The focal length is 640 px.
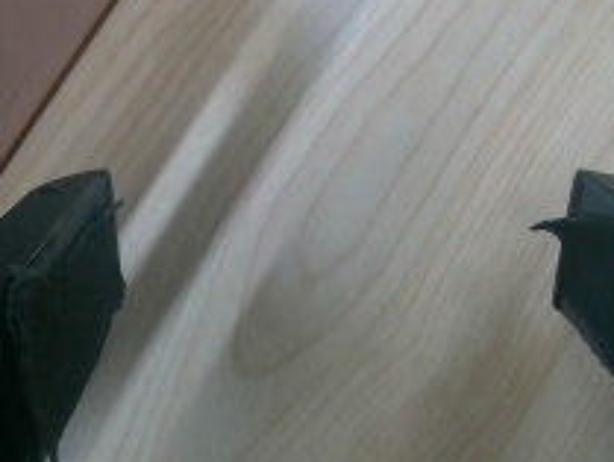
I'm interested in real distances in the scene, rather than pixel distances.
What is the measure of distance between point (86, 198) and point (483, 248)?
0.073m

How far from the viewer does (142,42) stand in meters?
0.145

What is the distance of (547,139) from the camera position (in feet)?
0.413

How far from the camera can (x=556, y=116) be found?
0.415 feet

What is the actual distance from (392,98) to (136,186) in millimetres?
58

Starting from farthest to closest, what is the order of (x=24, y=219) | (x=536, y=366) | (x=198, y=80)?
1. (x=198, y=80)
2. (x=536, y=366)
3. (x=24, y=219)

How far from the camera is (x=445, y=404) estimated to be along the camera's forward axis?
11.9 cm

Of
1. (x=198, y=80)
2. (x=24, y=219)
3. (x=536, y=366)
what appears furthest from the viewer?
(x=198, y=80)

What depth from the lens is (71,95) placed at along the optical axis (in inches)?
5.70

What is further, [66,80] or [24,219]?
[66,80]

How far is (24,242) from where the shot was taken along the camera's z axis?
0.264ft

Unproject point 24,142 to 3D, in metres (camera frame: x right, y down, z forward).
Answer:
(-0.065, -0.020, 0.144)

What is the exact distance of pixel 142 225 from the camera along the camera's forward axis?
13.5cm

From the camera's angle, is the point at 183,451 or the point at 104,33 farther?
the point at 104,33

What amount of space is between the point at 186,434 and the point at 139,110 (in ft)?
0.229

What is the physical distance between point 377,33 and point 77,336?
88 mm

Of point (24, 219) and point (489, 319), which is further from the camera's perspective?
point (489, 319)

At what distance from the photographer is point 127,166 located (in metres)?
0.139

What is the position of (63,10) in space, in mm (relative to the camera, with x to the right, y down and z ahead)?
(-52, -47, 133)

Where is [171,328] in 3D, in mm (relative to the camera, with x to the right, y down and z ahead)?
(-28, 20, 130)

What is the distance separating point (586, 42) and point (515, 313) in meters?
0.057

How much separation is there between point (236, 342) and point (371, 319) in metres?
0.027

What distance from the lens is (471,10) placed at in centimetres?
13.4
